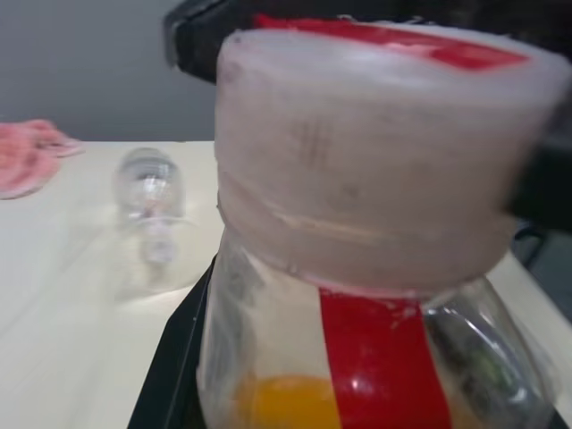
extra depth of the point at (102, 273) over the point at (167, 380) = 10.5 inches
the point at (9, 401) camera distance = 8.8 inches
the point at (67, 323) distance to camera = 10.9 inches
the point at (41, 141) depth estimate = 25.4 inches
